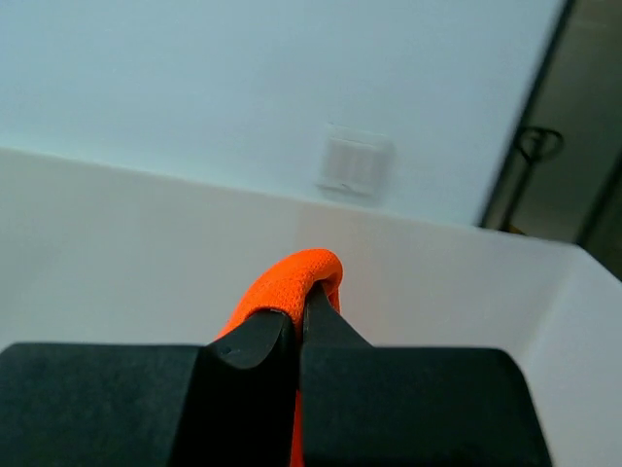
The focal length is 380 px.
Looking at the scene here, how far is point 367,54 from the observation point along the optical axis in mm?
476

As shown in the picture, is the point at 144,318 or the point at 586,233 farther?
the point at 586,233

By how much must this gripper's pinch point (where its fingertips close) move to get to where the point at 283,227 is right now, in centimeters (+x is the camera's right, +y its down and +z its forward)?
(-4.5, -2.4, 38.1)

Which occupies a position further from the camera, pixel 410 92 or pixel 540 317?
pixel 540 317

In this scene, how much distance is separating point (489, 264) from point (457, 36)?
0.308 m

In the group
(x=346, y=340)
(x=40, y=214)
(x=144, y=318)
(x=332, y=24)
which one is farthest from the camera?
(x=144, y=318)

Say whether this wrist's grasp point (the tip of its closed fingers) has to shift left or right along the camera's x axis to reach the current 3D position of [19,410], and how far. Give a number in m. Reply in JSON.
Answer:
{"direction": "left", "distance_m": 0.019}

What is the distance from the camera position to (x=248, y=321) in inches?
3.74

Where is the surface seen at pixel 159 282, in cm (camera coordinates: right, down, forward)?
(-24.2, 7.8, 57.4)

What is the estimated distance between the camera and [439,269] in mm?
552

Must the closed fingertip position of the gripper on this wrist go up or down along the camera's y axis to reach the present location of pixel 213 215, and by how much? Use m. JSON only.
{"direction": "up", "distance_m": 0.040}

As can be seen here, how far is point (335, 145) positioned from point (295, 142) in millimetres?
55

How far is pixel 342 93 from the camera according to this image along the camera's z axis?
0.496m

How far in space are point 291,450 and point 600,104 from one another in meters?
2.118

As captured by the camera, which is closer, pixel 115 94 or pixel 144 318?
pixel 115 94

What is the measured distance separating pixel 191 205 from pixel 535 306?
52.5 centimetres

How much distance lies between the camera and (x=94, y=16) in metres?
0.462

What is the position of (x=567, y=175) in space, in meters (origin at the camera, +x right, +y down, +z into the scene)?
(1.196, -0.266, 1.825)

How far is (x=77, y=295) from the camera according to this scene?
59.0 cm

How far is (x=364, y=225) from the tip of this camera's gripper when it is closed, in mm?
384

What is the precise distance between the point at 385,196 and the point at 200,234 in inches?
10.58

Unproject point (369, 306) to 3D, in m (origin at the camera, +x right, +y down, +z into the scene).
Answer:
(0.076, 0.116, 0.580)

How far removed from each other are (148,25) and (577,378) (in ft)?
2.336

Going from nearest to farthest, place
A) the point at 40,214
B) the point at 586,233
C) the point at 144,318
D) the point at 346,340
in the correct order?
the point at 346,340 → the point at 40,214 → the point at 144,318 → the point at 586,233

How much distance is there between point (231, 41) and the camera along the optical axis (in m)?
0.472

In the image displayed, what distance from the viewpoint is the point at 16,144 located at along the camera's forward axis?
0.530m

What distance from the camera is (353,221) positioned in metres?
0.524
